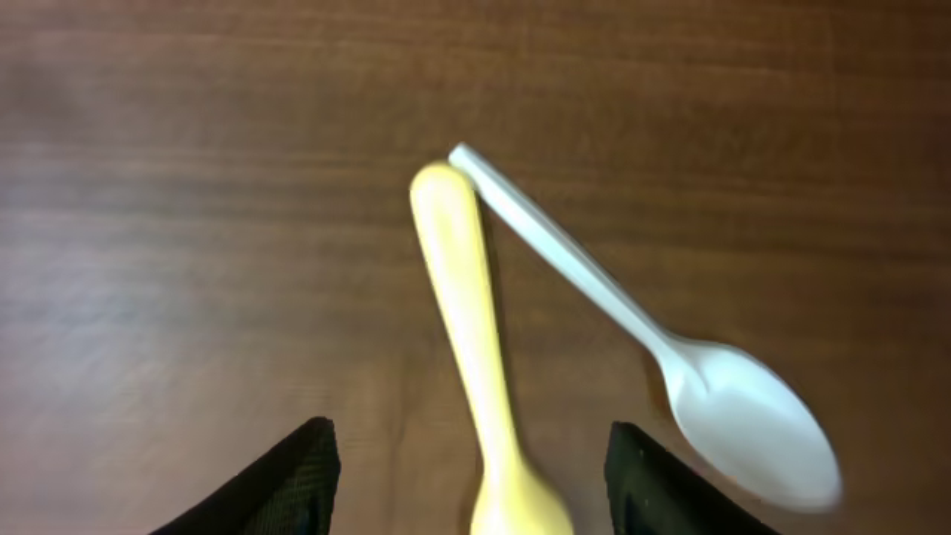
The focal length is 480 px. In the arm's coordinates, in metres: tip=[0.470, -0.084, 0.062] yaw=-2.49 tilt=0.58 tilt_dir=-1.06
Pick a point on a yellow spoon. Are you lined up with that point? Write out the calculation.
Yellow spoon: pixel (473, 327)
Going straight down, the gripper lands at: (451, 396)
Gap right in the picture ≈ 0.007 m
Gap up in the picture ≈ 0.024 m
Picture right, in the arm's axes = (cos(yaw), sin(yaw)) = (cos(-2.49), sin(-2.49)) = (-0.795, -0.606)
Picture up, in the arm's axes = (-sin(yaw), cos(yaw)) = (0.606, -0.795)
Move = gap right × picture right + gap up × picture up = 0.007 × (-0.795, -0.606) + 0.024 × (0.606, -0.795) = (0.009, -0.023) m
Goal = tip + move = (0.470, -0.084) + (0.009, -0.023) = (0.479, -0.107) m
Length of the move = √(0.009² + (-0.023)²) = 0.025 m
Lined up (within 0.02 m)? 0.025 ≥ 0.02, so no
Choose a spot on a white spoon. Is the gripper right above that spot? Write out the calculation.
White spoon: pixel (713, 401)
Going straight down, the gripper lands at: (451, 396)
Gap right in the picture ≈ 0.091 m
Gap up in the picture ≈ -0.001 m
Picture right, in the arm's axes = (cos(yaw), sin(yaw)) = (cos(-2.49), sin(-2.49)) = (-0.795, -0.606)
Picture up, in the arm's axes = (-sin(yaw), cos(yaw)) = (0.606, -0.795)
Move = gap right × picture right + gap up × picture up = 0.091 × (-0.795, -0.606) + (-0.001) × (0.606, -0.795) = (-0.073, -0.054) m
Goal = tip + move = (0.470, -0.084) + (-0.073, -0.054) = (0.397, -0.138) m
Length of the move = √((-0.073)² + (-0.054)²) = 0.091 m
Lined up (within 0.02 m)? 0.091 ≥ 0.02, so no
